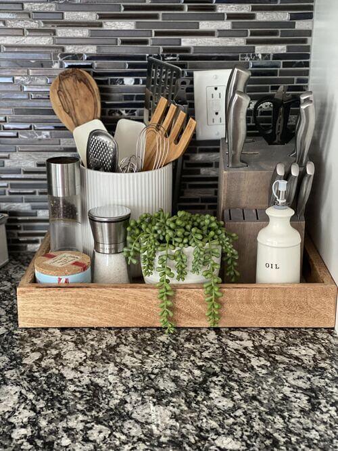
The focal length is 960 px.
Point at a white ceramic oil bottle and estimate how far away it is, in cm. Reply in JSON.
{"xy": [279, 243], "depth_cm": 136.3}
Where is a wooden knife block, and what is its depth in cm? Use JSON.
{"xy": [251, 198], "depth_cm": 144.2}
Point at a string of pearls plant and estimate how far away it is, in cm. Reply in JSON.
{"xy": [172, 250], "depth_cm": 134.2}
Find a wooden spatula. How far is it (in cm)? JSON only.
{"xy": [77, 105], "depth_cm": 156.1}
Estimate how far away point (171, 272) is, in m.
1.34
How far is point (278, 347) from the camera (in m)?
1.33
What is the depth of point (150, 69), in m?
1.55
